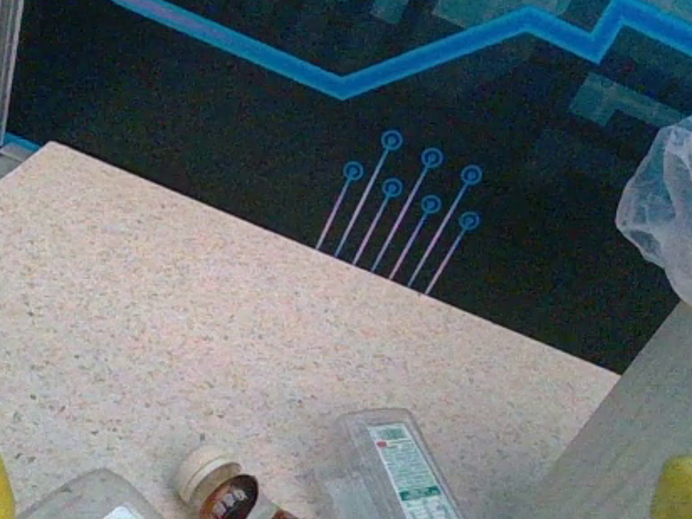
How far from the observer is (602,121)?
520 mm

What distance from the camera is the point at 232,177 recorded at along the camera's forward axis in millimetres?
574

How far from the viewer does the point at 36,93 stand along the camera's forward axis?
55.1 centimetres

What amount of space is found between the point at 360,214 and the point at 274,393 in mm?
201

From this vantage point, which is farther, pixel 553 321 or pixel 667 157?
pixel 553 321

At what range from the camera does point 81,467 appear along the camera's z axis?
34.2 cm

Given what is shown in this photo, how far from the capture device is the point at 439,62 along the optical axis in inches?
20.01

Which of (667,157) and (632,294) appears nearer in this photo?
(667,157)

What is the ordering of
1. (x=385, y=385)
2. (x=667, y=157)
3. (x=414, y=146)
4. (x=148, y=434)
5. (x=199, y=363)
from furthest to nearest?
(x=414, y=146), (x=385, y=385), (x=199, y=363), (x=148, y=434), (x=667, y=157)

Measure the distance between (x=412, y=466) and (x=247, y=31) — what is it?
0.348 metres

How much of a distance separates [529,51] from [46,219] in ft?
1.274

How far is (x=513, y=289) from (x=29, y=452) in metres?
0.424

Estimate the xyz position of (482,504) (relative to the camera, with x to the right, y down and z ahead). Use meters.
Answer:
(0.090, 0.162, 0.438)

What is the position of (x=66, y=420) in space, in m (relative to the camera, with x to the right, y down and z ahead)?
(-0.157, 0.090, 0.360)

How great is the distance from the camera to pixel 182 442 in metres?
0.381

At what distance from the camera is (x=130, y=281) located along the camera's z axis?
1.536ft

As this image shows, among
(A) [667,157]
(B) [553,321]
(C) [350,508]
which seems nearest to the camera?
(A) [667,157]

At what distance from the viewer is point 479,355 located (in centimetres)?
57.3

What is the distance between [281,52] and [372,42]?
7.2 cm

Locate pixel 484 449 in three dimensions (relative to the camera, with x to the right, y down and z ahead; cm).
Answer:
(10.0, 13.8, 48.1)

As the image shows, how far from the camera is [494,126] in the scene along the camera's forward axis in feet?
1.740

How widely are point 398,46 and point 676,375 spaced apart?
32.6 cm
